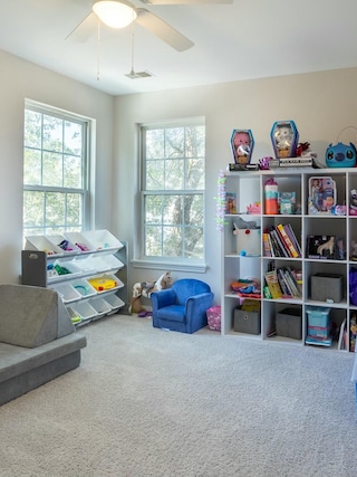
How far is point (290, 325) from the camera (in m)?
3.97
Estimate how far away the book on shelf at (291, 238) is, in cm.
387.1
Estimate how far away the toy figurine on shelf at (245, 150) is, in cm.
400.8
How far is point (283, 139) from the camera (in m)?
3.86
